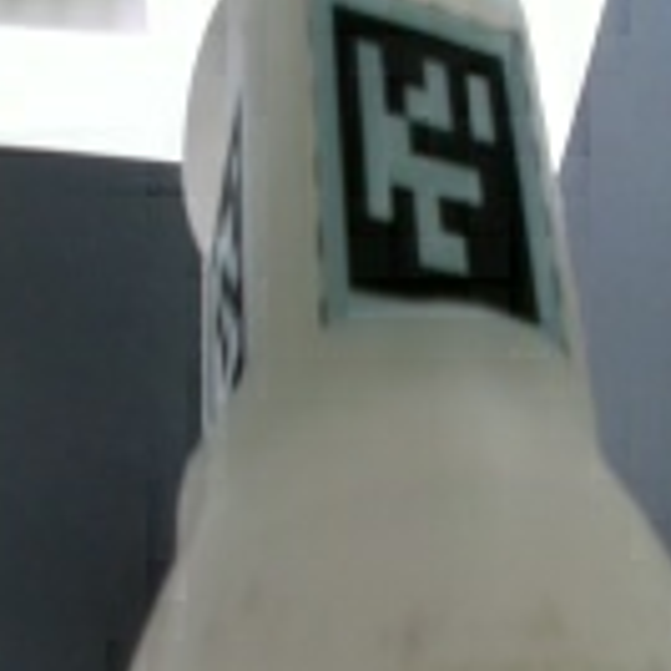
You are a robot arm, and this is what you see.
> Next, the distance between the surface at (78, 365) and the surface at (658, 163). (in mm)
197 mm.
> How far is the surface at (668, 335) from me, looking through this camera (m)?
0.281 m.
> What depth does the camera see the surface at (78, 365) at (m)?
0.284 m.
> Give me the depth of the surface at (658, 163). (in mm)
242 mm.
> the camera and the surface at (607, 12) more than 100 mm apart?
Yes.
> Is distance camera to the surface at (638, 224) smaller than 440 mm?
Yes.
